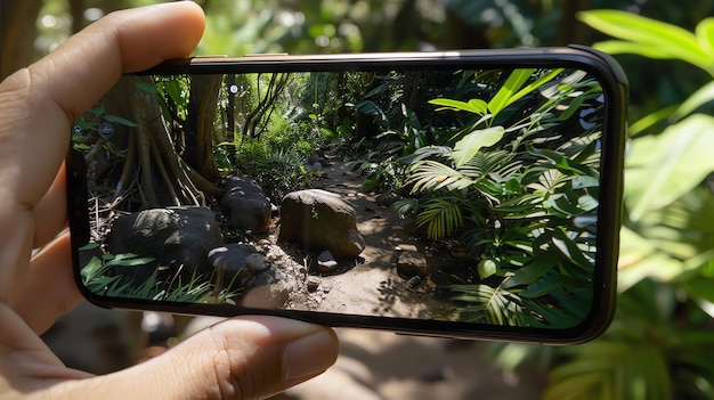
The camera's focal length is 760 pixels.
For the phone frame near [416, 59], the width is 0.07 m.
The black smartphone near [358, 193] appears at a camera distance of 0.21 m.
The black smartphone near [358, 193] measures 0.07 m across.
Measured along its longest side, the black smartphone near [358, 193] is about 0.15 m.
The object referred to as the phone frame near [416, 59] is roughly 0.14 m long.
